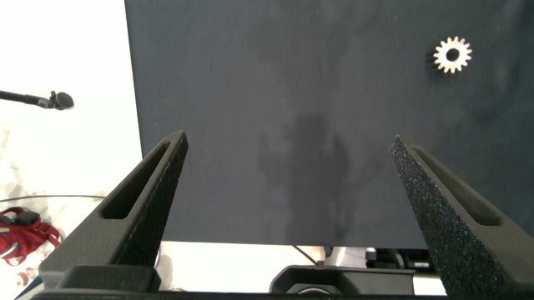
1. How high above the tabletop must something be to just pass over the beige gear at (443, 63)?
25 mm
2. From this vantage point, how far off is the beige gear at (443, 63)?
332 mm
